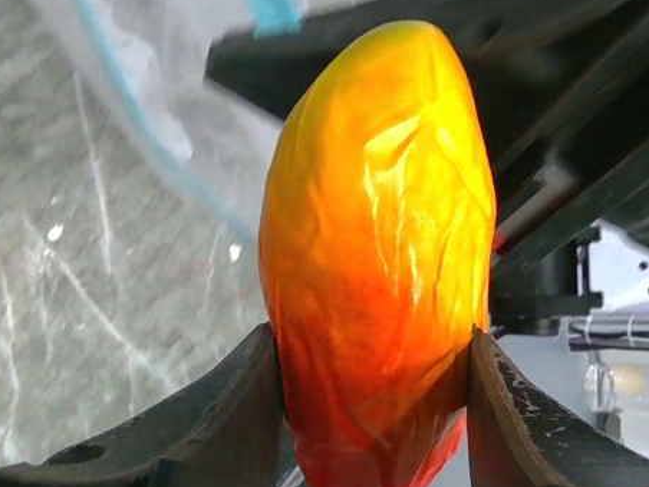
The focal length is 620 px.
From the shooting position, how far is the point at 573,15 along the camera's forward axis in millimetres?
124

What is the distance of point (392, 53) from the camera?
0.402 feet

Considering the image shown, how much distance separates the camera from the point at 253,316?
0.396 meters

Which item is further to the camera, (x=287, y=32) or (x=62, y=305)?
(x=62, y=305)

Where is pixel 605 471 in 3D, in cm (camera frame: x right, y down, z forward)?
(3.1, 2.5, 6.3)

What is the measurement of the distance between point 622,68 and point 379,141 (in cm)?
5.8

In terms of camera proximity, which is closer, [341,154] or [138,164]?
[341,154]

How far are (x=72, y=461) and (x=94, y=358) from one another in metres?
0.260

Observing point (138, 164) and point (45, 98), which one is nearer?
point (45, 98)

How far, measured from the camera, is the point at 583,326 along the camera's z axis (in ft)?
2.476

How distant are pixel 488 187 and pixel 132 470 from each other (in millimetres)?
88

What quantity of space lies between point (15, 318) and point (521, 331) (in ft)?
1.019

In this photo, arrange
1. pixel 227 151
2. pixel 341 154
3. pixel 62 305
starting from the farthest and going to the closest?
1. pixel 227 151
2. pixel 62 305
3. pixel 341 154

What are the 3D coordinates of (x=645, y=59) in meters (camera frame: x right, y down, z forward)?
(0.069, -0.040, 0.126)

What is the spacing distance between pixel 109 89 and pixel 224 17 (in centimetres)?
9.8

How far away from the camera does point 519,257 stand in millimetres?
170

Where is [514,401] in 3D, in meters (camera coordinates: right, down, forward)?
(0.030, 0.025, 0.094)

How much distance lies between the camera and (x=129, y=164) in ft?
1.128

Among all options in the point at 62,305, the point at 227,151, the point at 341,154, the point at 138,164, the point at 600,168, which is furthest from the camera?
the point at 227,151

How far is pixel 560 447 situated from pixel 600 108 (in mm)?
91

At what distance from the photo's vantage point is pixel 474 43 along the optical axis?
141 mm

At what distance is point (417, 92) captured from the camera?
0.389ft

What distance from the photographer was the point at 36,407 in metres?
0.299
